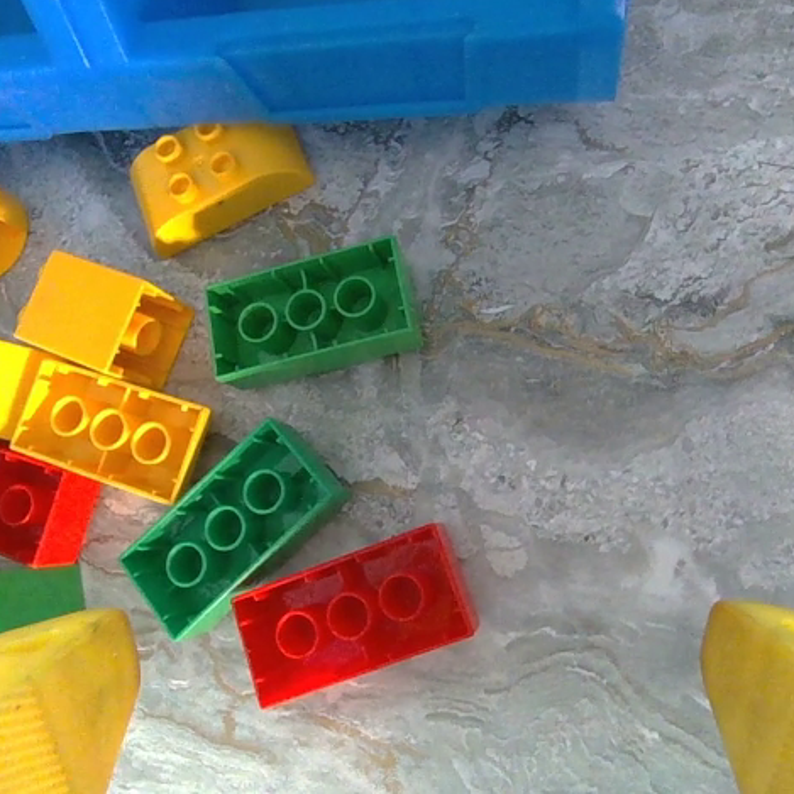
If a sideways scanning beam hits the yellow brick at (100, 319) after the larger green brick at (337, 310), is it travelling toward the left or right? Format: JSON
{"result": "left"}

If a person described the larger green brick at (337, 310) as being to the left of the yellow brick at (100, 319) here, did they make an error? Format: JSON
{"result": "yes"}

